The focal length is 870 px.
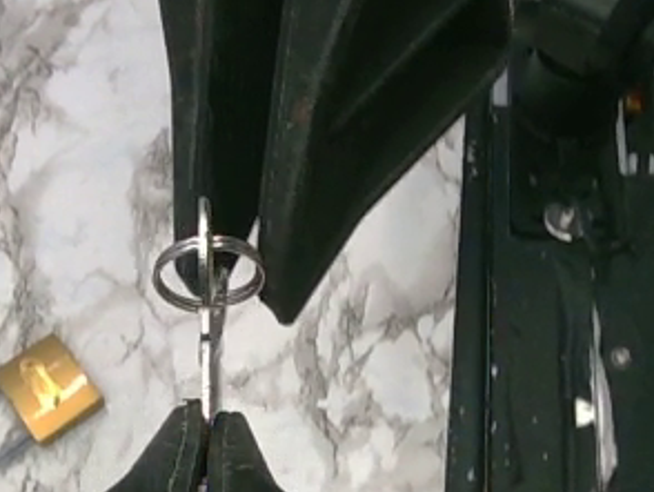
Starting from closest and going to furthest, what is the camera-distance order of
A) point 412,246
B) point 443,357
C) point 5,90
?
point 443,357 → point 412,246 → point 5,90

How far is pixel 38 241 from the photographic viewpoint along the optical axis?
0.566 meters

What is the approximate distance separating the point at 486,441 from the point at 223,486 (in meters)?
0.419

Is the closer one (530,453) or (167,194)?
(530,453)

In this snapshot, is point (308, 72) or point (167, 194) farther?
point (167, 194)

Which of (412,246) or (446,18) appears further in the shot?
(412,246)

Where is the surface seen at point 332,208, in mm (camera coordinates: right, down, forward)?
(1, -7, 169)

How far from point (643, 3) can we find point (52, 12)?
432 mm

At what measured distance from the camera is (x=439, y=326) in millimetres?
539

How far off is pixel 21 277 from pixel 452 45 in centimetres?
43.0

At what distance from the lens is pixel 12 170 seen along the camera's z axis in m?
0.597

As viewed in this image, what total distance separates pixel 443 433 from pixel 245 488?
41.3 centimetres

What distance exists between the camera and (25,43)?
2.180 ft

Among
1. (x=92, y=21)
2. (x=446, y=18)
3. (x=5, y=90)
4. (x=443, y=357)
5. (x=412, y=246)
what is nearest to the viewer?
(x=446, y=18)

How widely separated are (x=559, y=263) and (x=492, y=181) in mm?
74

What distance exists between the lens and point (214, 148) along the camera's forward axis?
0.168m

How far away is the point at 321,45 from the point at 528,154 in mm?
474

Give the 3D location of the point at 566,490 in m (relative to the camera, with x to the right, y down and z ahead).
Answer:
(0.132, 0.136, 0.484)

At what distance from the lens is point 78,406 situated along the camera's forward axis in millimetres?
488

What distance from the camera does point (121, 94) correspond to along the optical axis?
2.091 ft

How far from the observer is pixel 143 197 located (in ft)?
1.928

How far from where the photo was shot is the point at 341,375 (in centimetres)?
51.9

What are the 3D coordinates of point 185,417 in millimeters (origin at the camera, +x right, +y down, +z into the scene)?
(-23, 27, 137)
